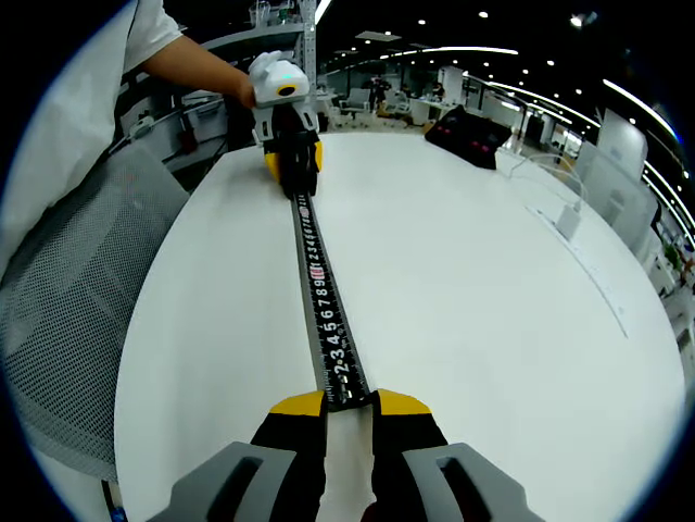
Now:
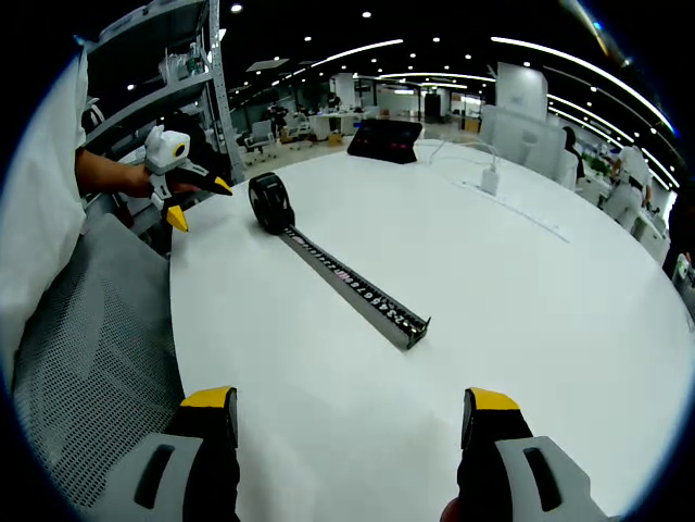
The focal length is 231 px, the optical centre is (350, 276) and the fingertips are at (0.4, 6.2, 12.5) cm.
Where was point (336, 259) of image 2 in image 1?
[325, 249]
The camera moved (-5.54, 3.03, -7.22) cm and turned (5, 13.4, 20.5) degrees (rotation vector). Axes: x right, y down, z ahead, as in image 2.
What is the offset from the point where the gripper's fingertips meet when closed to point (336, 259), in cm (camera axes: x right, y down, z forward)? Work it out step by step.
Same point in image 1: (325, 249)
Lens distortion: small
Without the rotation = (325, 249) rotated by (-5, -13.4, -20.5) degrees = (264, 289)
Parallax in x = 264 − 336 = -72 px
Pixels from centre = 264 − 350 = -86 px
Depth = (focal length × move right − pixels from centre × move ahead) ÷ parallax = (231 × (-5.54) − (-86) × (-7.22)) ÷ (-72) = (-1279.74 − 620.92) ÷ (-72) = -1900.66 ÷ (-72) = 26.4 cm
Right of the camera = (x − centre x) × depth ÷ focal length = (336 − 350) × 26.4 ÷ 231 = -1.6 cm
Down from the camera = (y − centre y) × depth ÷ focal length = (259 − 276) × 26.4 ÷ 231 = -1.9 cm
Offset = (right, down, depth) − fingertips = (-1.6, -1.9, 26.4) − (0.4, 6.2, 12.5) = (-2.0, -8.1, 13.9) cm
Between the fingers? no
